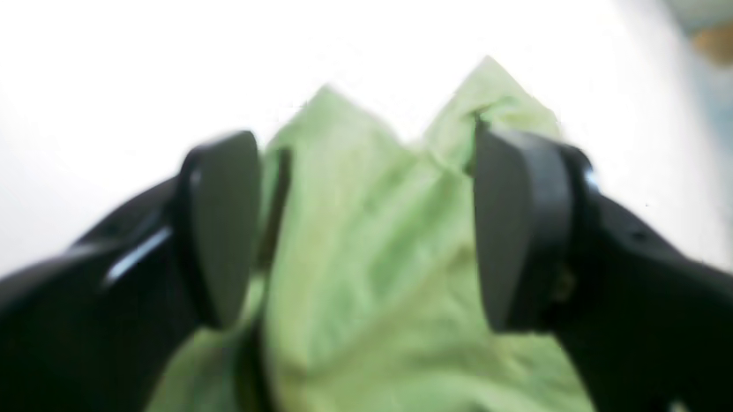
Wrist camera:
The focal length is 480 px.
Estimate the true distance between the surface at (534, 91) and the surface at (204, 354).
29.4 cm
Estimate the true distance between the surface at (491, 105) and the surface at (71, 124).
24.5 cm
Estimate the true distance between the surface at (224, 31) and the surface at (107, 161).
7.7 cm
